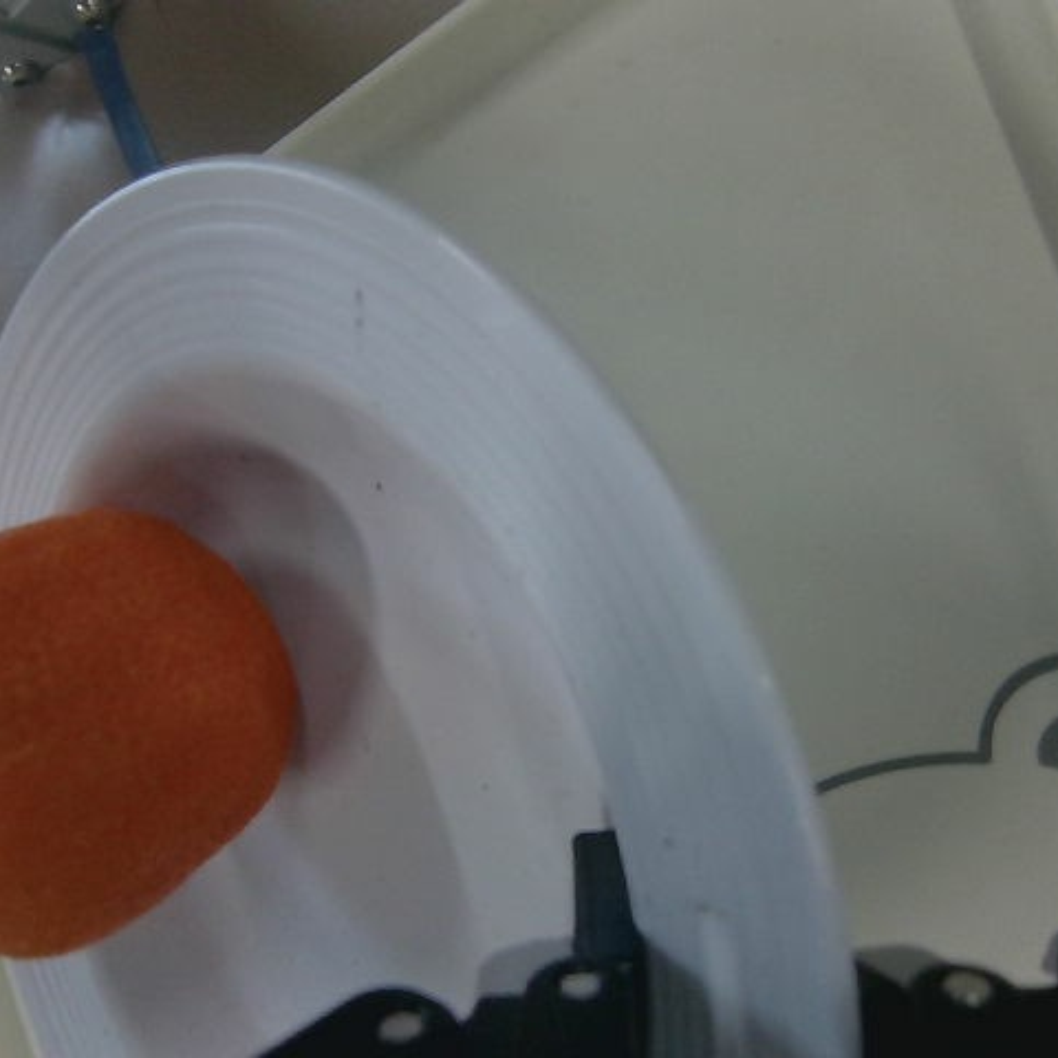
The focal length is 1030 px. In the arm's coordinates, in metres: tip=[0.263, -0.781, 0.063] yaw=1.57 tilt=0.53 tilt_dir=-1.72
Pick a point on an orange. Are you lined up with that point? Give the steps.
Orange: pixel (80, 693)
Going straight down, the gripper lands at: (754, 807)
Offset right in the picture: about -0.091 m
Offset up in the picture: about 0.031 m
Picture right, in the arm's axes = (cos(yaw), sin(yaw)) = (cos(1.57), sin(1.57)) = (0.001, 1.000)
Picture up, in the arm's axes = (-sin(yaw), cos(yaw)) = (-1.000, 0.001)
Move = offset right * picture right + offset up * picture up = -0.091 * (0.001, 1.000) + 0.031 * (-1.000, 0.001) = (-0.031, -0.091) m
Goal = tip + move = (0.263, -0.781) + (-0.031, -0.091) = (0.232, -0.872) m
Distance to move = sqrt((-0.031)^2 + (-0.091)^2) = 0.096 m
Lined up (within 0.02 m)? 0.096 >= 0.02, so no
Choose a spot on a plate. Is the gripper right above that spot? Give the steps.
Plate: pixel (250, 353)
Going straight down, the gripper lands at: (754, 807)
Offset right in the picture: about -0.050 m
Offset up in the picture: about 0.086 m
Picture right, in the arm's axes = (cos(yaw), sin(yaw)) = (cos(1.57), sin(1.57)) = (0.001, 1.000)
Picture up, in the arm's axes = (-sin(yaw), cos(yaw)) = (-1.000, 0.001)
Move = offset right * picture right + offset up * picture up = -0.050 * (0.001, 1.000) + 0.086 * (-1.000, 0.001) = (-0.086, -0.050) m
Goal = tip + move = (0.263, -0.781) + (-0.086, -0.050) = (0.177, -0.831) m
Distance to move = sqrt((-0.086)^2 + (-0.050)^2) = 0.099 m
Lined up (within 0.02 m)? 0.099 >= 0.02, so no
